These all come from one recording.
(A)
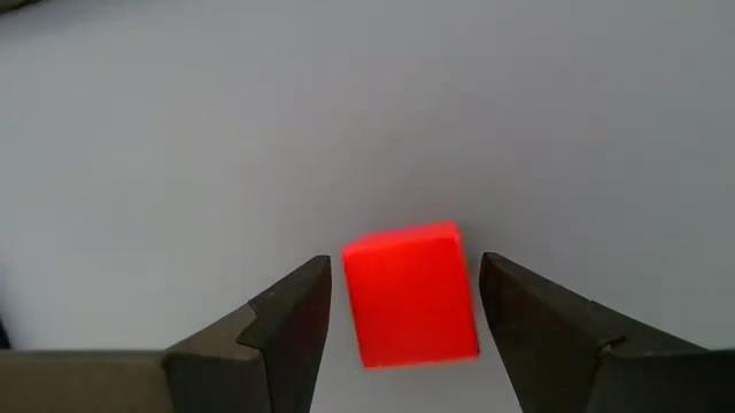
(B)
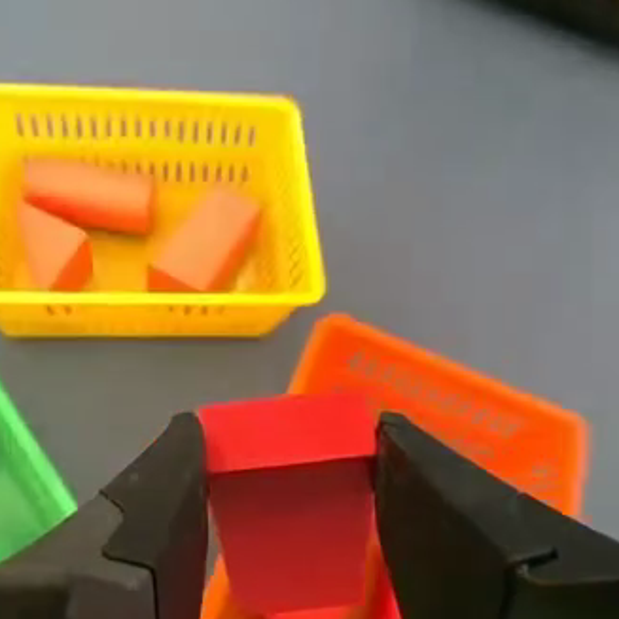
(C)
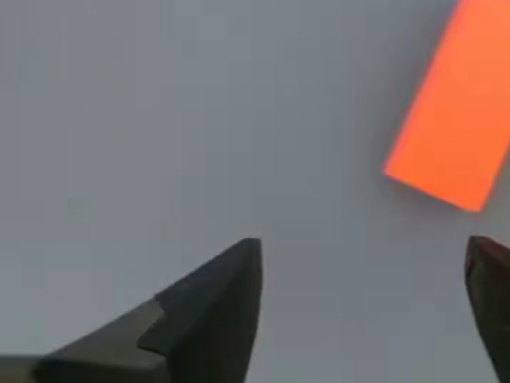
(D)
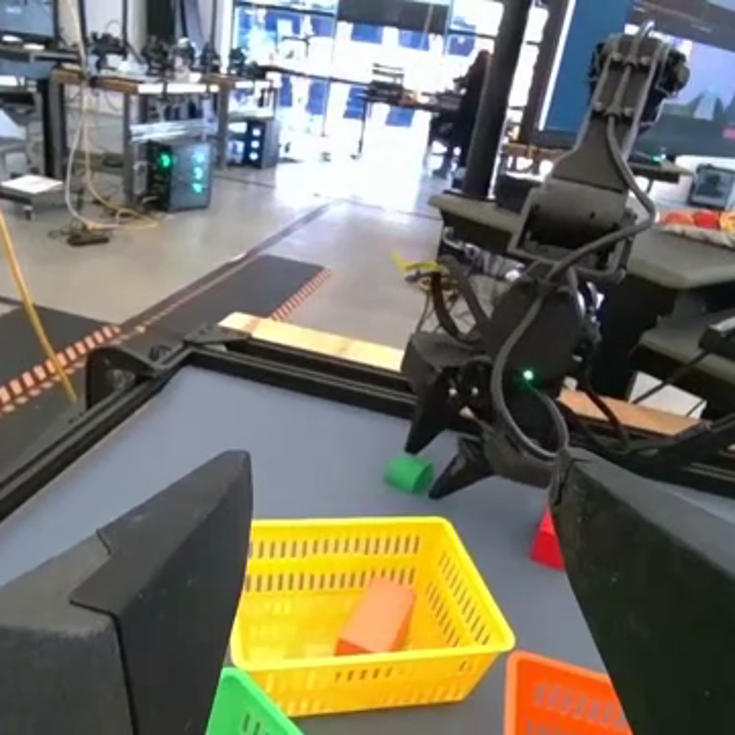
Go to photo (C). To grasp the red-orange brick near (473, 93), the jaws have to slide right.
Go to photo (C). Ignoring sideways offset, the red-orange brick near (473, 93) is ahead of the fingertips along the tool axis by 45 mm.
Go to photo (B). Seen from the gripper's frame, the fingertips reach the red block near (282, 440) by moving 1 mm left, 3 mm up and 1 mm back.
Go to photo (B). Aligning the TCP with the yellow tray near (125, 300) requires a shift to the left.
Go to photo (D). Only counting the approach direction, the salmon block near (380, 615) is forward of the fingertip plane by 225 mm.
